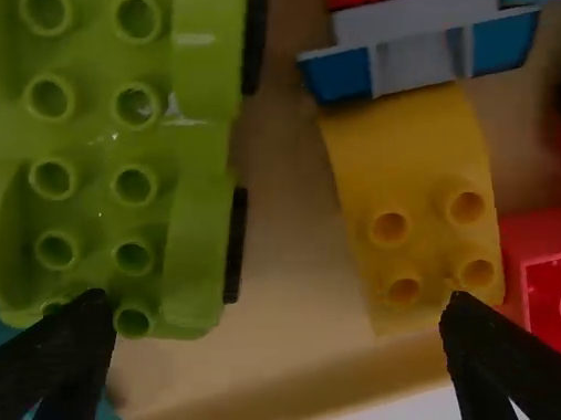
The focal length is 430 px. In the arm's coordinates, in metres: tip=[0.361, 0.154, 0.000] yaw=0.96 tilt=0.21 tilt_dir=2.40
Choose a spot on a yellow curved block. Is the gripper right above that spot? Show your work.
Yellow curved block: at (408, 155)
Going straight down, the gripper lands at: (273, 264)
Offset right in the image ≈ 0.028 m
Offset up in the image ≈ 0.035 m
Image right, in the arm's axes = (cos(yaw), sin(yaw)) = (cos(0.96), sin(0.96)) = (0.574, 0.819)
Image up, in the arm's axes = (-sin(yaw), cos(yaw)) = (-0.819, 0.574)
Move = offset right × image right + offset up × image up = 0.028 × (0.574, 0.819) + 0.035 × (-0.819, 0.574) = (-0.013, 0.043) m
Target = tip + move = (0.361, 0.154) + (-0.013, 0.043) = (0.348, 0.197) m
Length of the move = √((-0.013)² + 0.043²) = 0.045 m
Lined up (within 0.02 m)? 0.045 ≥ 0.02, so no
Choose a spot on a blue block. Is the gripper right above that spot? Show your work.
Blue block: at (504, 39)
Going straight down, the gripper lands at: (273, 264)
Offset right in the image ≈ 0.047 m
Offset up in the image ≈ 0.058 m
Image right, in the arm's axes = (cos(yaw), sin(yaw)) = (cos(0.96), sin(0.96)) = (0.574, 0.819)
Image up, in the arm's axes = (-sin(yaw), cos(yaw)) = (-0.819, 0.574)
Move = offset right × image right + offset up × image up = 0.047 × (0.574, 0.819) + 0.058 × (-0.819, 0.574) = (-0.021, 0.072) m
Target = tip + move = (0.361, 0.154) + (-0.021, 0.072) = (0.340, 0.226) m
Length of the move = √((-0.021)² + 0.072²) = 0.075 m
Lined up (within 0.02 m)? 0.075 ≥ 0.02, so no
